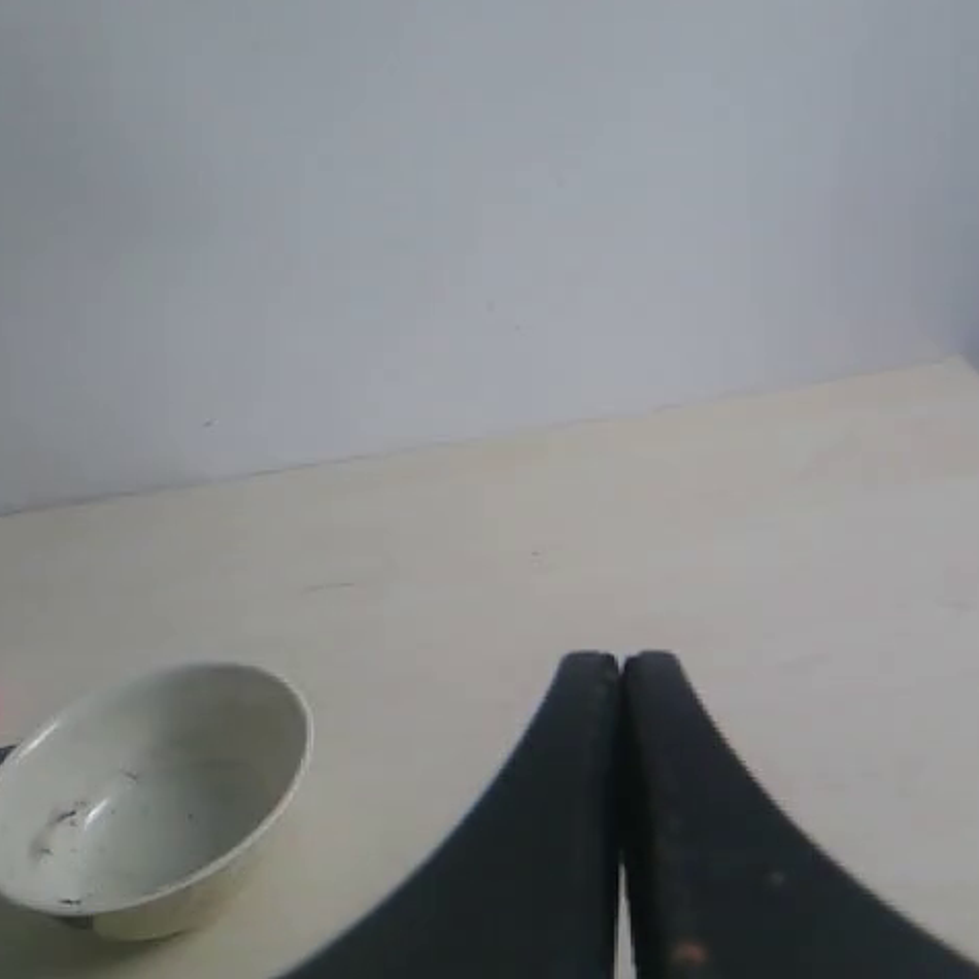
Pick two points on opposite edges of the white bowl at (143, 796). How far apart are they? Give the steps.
Actual size ≈ 12.1 cm
Edge pixels: (46, 914), (236, 662)
Size in pixels = √((236 − 46)² + (914 − 662)²) = 316 px
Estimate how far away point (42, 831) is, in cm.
41.5
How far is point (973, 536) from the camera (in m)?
0.58
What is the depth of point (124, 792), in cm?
44.7
